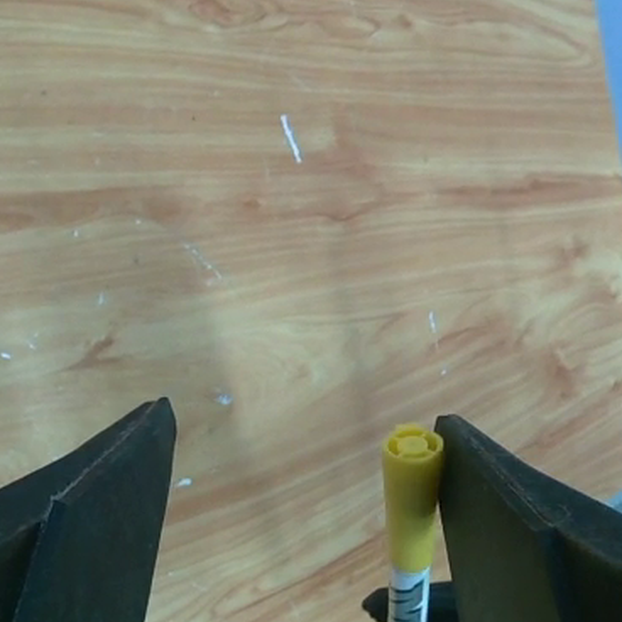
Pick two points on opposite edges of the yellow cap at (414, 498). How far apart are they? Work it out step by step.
Physical span: about 1.0 cm
Edge pixels: (386, 498), (436, 498)
Apparent span = 436 - 386 = 50 px
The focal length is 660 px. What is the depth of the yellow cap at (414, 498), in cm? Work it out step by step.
Depth = focal length * physical span / apparent span = 660 * 1.0 / 50 = 13.2 cm
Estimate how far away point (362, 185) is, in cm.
38.5
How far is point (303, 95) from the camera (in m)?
0.36
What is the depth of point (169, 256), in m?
0.30
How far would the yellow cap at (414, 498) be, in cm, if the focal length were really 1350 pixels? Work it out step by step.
Depth = focal length * physical span / apparent span = 1350 * 1.0 / 50 = 27.0 cm
